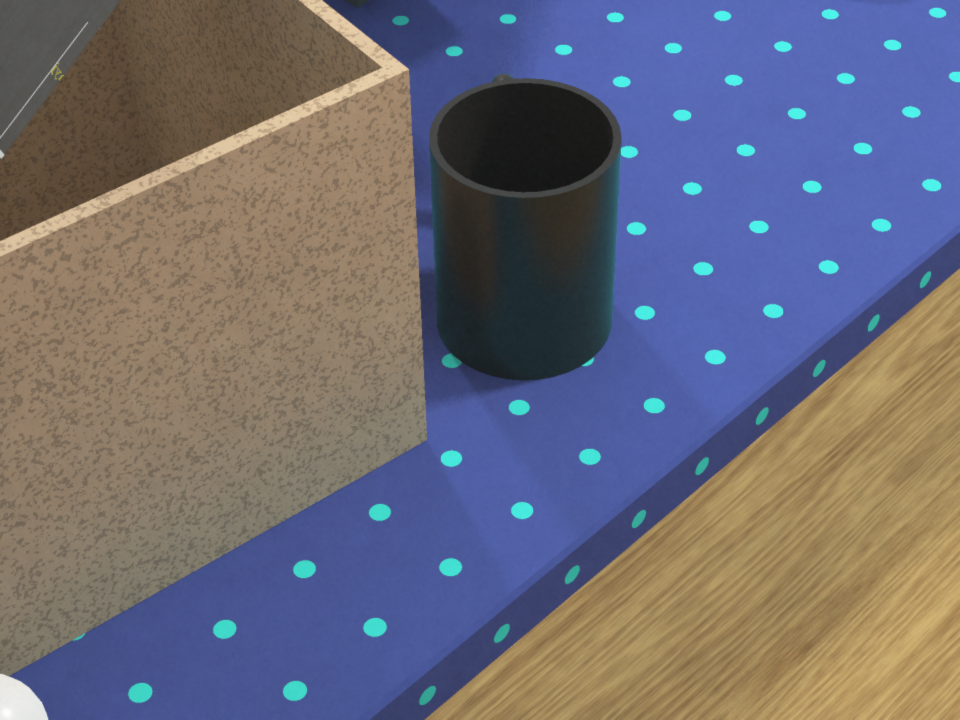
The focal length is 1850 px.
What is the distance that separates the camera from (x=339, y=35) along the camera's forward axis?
23.31 inches

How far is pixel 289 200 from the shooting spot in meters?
0.577

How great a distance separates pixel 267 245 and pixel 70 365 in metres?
0.072

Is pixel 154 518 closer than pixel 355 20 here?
Yes

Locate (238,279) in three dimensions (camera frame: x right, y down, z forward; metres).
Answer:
(-0.076, -0.025, 0.583)

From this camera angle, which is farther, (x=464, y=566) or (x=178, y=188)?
(x=464, y=566)

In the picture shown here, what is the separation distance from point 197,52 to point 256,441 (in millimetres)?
158

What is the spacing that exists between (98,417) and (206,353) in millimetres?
40

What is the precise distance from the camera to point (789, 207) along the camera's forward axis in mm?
790

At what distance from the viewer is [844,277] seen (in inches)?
29.86

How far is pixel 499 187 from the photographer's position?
0.736 metres

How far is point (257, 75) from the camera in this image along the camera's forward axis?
0.659m

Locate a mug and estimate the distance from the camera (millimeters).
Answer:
[524, 246], 670 millimeters

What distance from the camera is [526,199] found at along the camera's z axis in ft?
2.148

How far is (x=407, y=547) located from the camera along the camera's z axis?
661 mm

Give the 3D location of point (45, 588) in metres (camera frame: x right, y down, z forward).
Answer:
(-0.143, 0.075, 0.609)

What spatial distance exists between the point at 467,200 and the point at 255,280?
0.106 m

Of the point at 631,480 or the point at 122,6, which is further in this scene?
the point at 122,6
